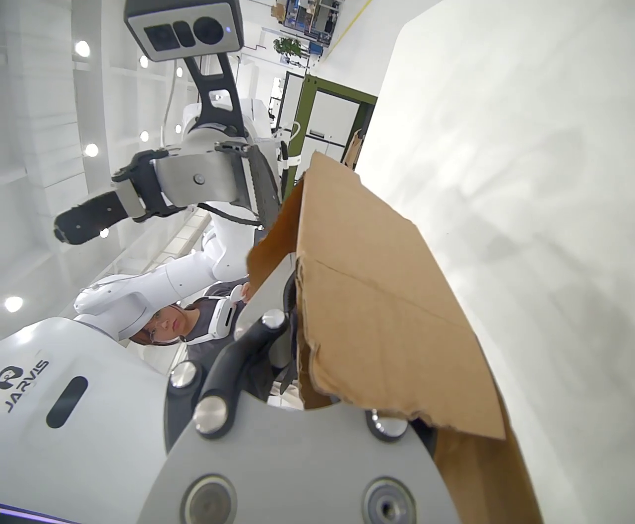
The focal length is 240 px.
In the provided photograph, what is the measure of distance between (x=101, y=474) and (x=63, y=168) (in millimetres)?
5052

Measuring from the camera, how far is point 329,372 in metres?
0.062

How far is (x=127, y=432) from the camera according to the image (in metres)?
0.306

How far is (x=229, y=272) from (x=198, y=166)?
13.83 inches

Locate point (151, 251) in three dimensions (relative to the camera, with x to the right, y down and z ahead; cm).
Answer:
(-380.1, -2.9, 550.0)

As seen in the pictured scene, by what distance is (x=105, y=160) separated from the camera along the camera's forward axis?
162.78 inches

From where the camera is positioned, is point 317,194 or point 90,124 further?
point 90,124

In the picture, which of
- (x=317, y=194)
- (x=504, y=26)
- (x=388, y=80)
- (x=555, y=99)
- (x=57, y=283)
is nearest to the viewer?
(x=317, y=194)

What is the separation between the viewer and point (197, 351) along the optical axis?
0.903 metres

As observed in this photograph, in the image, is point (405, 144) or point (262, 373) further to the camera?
point (405, 144)

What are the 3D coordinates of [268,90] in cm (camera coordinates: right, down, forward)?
(-105.7, -392.0, 557.3)

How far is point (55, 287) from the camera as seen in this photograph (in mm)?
3548

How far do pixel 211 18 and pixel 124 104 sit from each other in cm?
609.3

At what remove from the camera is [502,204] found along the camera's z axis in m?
0.219

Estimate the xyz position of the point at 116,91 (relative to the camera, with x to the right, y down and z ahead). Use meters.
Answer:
(-3.585, -2.968, 4.022)

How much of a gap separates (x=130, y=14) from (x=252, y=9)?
6608 millimetres

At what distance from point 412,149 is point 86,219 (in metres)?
0.420

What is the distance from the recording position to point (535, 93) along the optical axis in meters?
0.195

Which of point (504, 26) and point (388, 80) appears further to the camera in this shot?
point (388, 80)

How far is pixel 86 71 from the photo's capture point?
3.378m

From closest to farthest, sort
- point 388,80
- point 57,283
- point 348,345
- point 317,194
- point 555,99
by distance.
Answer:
point 348,345
point 317,194
point 555,99
point 388,80
point 57,283

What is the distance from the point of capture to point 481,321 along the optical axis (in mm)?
223

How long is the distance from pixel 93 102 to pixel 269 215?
18.429 ft
